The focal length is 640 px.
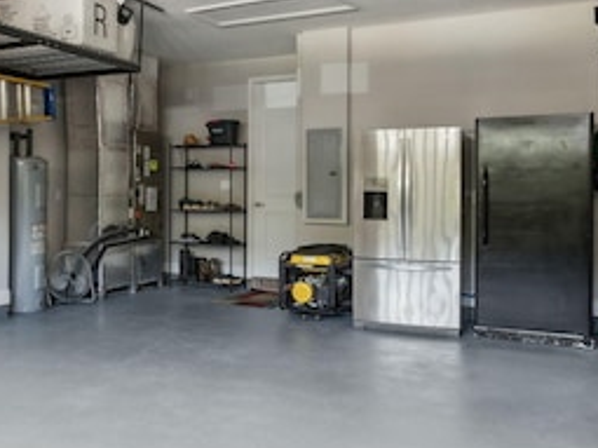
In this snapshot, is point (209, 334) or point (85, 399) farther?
point (209, 334)

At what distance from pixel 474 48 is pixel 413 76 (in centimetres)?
63

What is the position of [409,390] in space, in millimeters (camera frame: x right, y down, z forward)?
(636, 1010, 4122)

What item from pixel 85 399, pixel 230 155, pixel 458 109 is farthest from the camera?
pixel 230 155

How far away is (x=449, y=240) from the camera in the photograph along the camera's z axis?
18.8 ft

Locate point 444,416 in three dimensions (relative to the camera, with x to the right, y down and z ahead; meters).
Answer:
(0.75, 1.03, 3.68)

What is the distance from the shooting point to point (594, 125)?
6107 mm

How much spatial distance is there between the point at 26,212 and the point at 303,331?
114 inches

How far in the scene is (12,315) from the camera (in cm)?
592

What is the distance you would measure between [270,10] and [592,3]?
2881mm

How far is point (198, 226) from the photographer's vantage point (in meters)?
8.51

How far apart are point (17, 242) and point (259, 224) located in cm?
305

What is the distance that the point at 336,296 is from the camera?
249 inches

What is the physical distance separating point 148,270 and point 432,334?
371 cm

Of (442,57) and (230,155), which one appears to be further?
(230,155)

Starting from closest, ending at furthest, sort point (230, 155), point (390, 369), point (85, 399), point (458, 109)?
point (85, 399) < point (390, 369) < point (458, 109) < point (230, 155)

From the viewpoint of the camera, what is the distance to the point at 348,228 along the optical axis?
7301 mm

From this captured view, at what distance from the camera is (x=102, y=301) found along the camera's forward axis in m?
6.85

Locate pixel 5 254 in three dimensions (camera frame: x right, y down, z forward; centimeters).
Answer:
(-285, 29, 584)

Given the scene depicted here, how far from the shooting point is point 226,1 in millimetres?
5582

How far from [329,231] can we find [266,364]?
9.90 ft

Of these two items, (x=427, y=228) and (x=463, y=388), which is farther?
(x=427, y=228)

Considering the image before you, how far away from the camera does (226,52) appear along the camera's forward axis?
7.72 m
